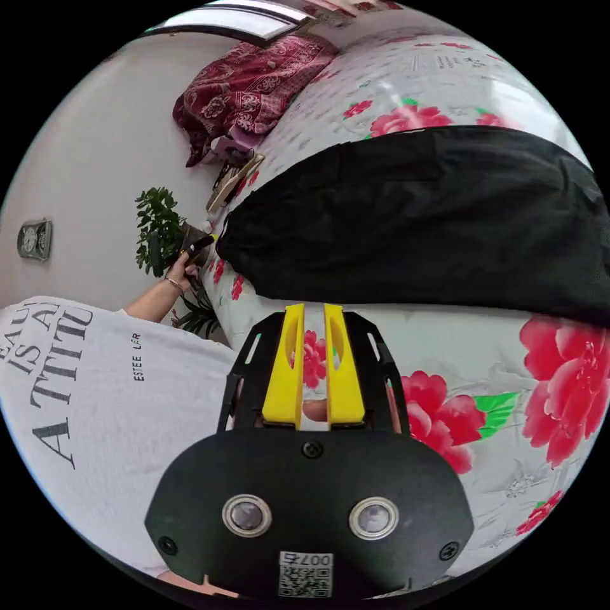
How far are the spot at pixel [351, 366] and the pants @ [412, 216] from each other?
16.8 centimeters.
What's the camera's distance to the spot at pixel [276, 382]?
7.1 centimeters.
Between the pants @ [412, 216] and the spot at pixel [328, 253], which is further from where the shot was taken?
The spot at pixel [328, 253].
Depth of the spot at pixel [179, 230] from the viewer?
68.2 centimeters.
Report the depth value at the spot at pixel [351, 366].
7.7 centimeters.
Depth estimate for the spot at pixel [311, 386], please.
23.6 centimeters.
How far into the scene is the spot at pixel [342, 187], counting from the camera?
22.2 centimeters.
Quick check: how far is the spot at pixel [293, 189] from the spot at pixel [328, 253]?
18.3 centimeters.
